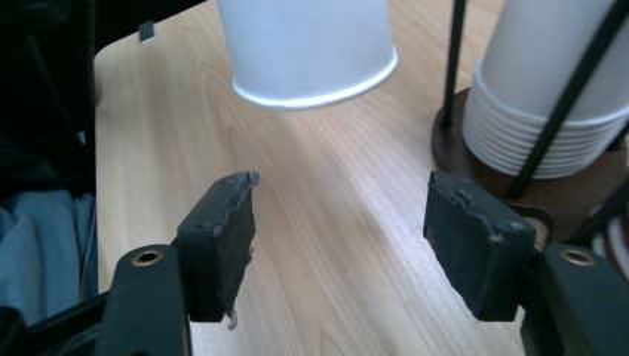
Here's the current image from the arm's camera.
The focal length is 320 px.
- What's the distance from my viewpoint to the spot at [214, 195] in cm? Use a full sentence.
- The distance from the camera to the spot at [214, 195] is 8.8 cm.
- Give me the depth of the spot at [135, 287]. Use cm. Use a full sentence.
- From the viewpoint of this photo, the spot at [135, 287] is 6.0 cm away.
- I'd like the distance from the camera to the spot at [126, 131]. Use cm. Use a full sentence.
- The range from the camera to the spot at [126, 131] is 31.1 cm.
- what is distance of the spot at [379, 77] to the camera
Use cm. Use a full sentence.
- From where the picture was taken, the spot at [379, 77] is about 12.6 cm away.
